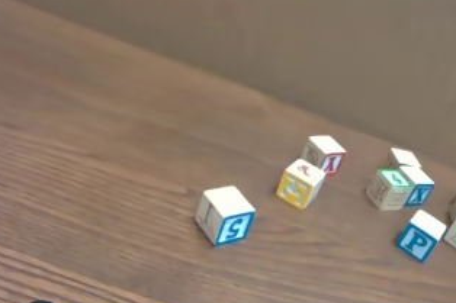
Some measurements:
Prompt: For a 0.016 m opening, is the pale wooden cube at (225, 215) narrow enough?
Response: no

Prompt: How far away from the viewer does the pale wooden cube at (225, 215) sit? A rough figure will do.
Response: Its depth is about 34 cm.

